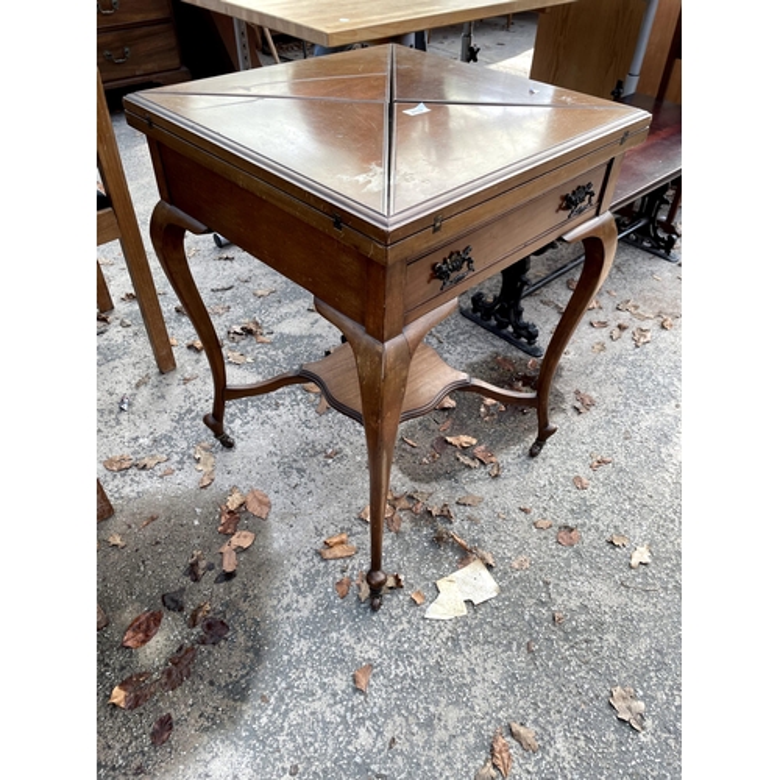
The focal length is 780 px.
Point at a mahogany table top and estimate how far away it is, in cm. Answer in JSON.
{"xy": [384, 130], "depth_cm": 112.3}
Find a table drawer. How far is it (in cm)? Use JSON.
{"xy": [503, 241], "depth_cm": 114.8}
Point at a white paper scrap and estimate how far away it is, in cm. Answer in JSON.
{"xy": [462, 592], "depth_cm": 143.5}
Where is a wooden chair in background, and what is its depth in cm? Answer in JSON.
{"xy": [128, 237], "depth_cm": 164.6}
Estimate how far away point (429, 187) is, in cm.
99.3
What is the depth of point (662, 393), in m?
1.93
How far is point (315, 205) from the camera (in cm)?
99.3
